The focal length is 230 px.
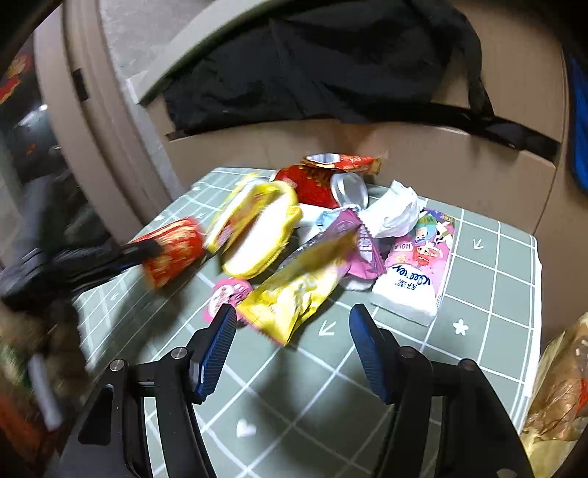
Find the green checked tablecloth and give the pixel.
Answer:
[489, 294]

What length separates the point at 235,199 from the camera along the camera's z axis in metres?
0.196

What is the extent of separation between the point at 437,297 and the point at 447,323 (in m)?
0.028

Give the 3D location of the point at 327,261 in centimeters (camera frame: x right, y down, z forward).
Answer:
(2.6, 0.9, 16.8)

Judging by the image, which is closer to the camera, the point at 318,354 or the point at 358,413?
the point at 358,413

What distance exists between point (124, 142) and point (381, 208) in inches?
30.86

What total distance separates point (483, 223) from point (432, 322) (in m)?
0.145

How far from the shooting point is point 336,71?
0.197 m

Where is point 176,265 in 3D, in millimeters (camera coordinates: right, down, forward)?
(-127, 17, 223)

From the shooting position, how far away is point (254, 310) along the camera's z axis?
0.157 m

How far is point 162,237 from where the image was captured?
0.216 metres

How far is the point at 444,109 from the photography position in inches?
6.44

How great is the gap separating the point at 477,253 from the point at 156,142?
0.869 meters

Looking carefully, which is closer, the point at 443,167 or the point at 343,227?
the point at 343,227

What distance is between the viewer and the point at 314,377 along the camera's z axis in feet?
0.471

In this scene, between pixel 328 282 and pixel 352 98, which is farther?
pixel 352 98

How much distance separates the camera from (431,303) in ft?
0.448

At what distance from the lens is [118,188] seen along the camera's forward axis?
0.584m
